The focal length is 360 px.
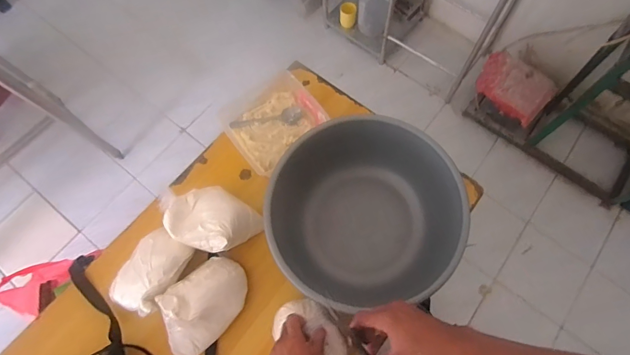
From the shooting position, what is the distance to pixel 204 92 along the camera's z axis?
1824 mm

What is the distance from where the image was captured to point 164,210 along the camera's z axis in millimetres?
774

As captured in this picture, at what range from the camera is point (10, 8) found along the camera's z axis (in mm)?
2065

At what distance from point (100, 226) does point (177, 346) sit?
3.665ft

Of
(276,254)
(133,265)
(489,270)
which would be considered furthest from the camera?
(489,270)

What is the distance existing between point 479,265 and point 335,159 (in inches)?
40.70

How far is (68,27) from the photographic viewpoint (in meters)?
2.045

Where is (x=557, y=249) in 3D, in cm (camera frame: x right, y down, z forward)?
(107.0, 31.5, 150.1)

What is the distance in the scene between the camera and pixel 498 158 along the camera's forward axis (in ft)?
5.243

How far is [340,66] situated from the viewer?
1.782 m

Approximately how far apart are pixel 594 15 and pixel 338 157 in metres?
1.247

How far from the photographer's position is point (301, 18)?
181.9cm

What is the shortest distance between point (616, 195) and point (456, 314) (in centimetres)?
89.9

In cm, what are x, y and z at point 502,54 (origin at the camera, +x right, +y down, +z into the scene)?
(77.7, -50.7, 141.1)

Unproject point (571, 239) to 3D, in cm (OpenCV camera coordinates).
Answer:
(113.2, 27.3, 149.5)

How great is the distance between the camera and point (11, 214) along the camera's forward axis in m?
1.702

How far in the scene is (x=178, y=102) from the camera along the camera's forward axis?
1823 mm

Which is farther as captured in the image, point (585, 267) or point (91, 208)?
point (91, 208)

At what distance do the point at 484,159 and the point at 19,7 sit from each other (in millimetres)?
2560

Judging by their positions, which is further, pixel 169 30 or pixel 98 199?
pixel 169 30

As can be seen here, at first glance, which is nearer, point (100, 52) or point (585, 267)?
point (585, 267)

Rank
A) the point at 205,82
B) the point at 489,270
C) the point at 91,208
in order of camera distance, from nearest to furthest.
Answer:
the point at 489,270 < the point at 91,208 < the point at 205,82

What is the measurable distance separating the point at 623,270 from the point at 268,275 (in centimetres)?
158.6
